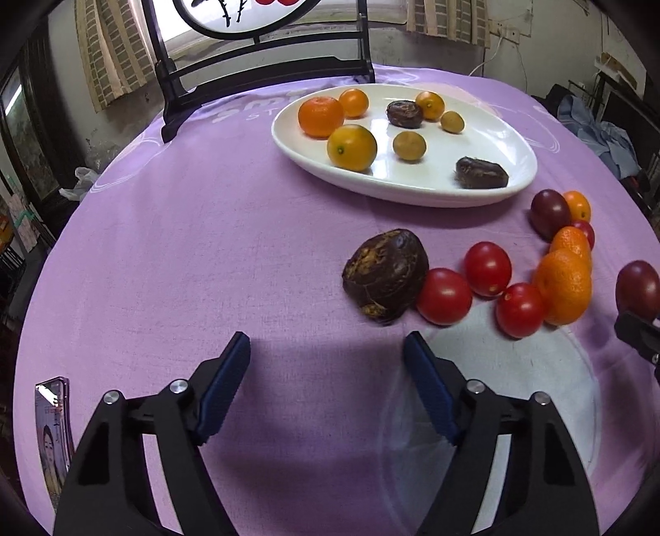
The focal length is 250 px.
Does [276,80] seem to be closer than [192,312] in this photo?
No

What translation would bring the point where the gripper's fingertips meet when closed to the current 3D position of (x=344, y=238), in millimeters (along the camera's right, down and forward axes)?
(12, -56, 29)

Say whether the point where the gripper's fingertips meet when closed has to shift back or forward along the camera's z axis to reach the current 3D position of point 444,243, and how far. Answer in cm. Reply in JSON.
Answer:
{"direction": "forward", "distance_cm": 2.0}

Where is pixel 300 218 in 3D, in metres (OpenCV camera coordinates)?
(-0.018, -0.037, 0.172)

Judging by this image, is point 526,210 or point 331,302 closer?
point 331,302

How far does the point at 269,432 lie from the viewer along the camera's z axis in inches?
3.92

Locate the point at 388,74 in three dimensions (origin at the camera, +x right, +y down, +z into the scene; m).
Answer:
(0.120, -0.378, 0.367)

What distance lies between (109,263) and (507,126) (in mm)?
429

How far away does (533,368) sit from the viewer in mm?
100

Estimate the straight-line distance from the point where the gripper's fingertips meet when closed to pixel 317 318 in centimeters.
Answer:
1.1

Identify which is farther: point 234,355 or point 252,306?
point 252,306

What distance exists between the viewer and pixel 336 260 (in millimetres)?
150

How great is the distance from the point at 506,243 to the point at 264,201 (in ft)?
0.60

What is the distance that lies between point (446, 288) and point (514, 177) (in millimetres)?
150

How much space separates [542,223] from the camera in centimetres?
13.7

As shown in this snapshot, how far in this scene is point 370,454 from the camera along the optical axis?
0.297 ft

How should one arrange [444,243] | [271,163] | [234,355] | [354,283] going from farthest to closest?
[271,163] > [444,243] > [354,283] > [234,355]

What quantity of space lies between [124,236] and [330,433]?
9.35 inches

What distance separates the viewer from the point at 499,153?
0.20 meters

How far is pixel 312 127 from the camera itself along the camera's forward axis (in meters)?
0.21

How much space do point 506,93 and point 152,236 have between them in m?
0.64

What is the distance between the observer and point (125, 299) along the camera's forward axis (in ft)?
0.48

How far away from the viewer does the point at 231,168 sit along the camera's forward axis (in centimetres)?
21.9

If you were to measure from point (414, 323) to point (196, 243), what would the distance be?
155mm

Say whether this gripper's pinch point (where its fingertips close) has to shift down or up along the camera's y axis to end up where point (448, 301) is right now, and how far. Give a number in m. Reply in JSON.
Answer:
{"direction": "up", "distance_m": 0.021}

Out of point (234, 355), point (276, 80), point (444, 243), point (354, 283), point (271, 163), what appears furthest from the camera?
point (276, 80)

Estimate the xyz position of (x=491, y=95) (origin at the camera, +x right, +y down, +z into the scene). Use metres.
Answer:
(0.311, -0.330, 0.312)
